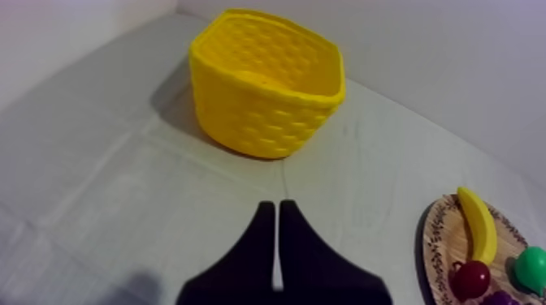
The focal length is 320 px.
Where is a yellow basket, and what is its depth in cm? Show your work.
Pixel: (254, 108)
Edge pixels: (190, 50), (327, 118)
Apparent size = √((327 - 190)² + (118 - 50)²) = 153 px
Real size ≈ 17.6 cm
Distance = focal length · real size / apparent size = 320 · 17.6 / 153 = 36.8 cm
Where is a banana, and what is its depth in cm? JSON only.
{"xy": [478, 216], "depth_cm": 41.3}
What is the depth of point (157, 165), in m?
0.353
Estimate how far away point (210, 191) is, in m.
0.352
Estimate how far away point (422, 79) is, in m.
0.630
